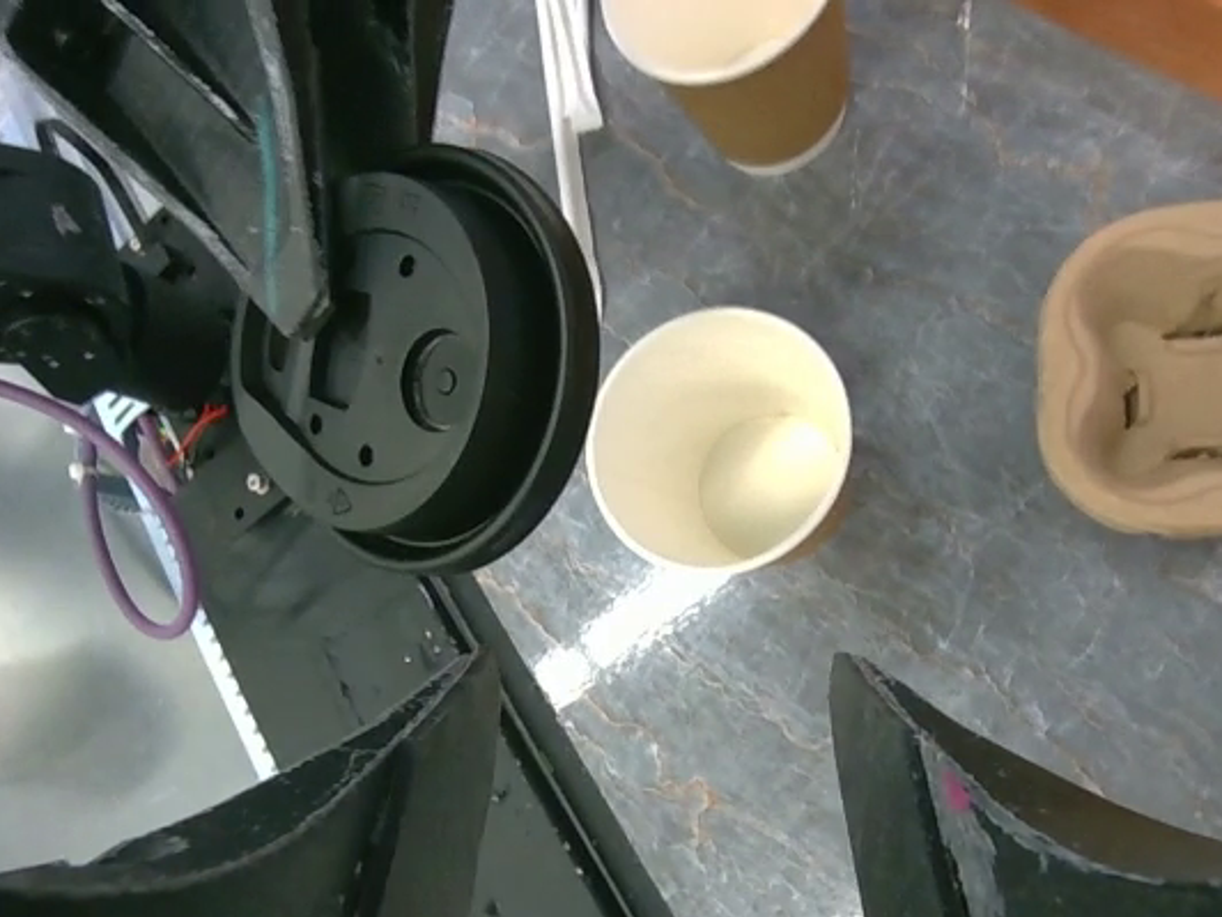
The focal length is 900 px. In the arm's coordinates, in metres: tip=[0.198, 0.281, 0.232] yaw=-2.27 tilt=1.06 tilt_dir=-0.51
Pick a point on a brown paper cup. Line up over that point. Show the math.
Brown paper cup: pixel (754, 70)
Where the gripper would land: (855, 690)
Gap right in the image ≈ -0.011 m
Gap up in the image ≈ 0.207 m
Image right, in the arm's axes = (cos(yaw), sin(yaw)) = (cos(-2.27), sin(-2.27)) = (-0.644, -0.765)
Image up, in the arm's axes = (-sin(yaw), cos(yaw)) = (0.765, -0.644)
Move = gap right × image right + gap up × image up = -0.011 × (-0.644, -0.765) + 0.207 × (0.765, -0.644) = (0.165, -0.125) m
New position = tip + move = (0.198, 0.281) + (0.165, -0.125) = (0.363, 0.156) m
Distance to move = √(0.165² + (-0.125)²) = 0.207 m
Already lined up (within 0.02 m)? 0.207 ≥ 0.02, so no
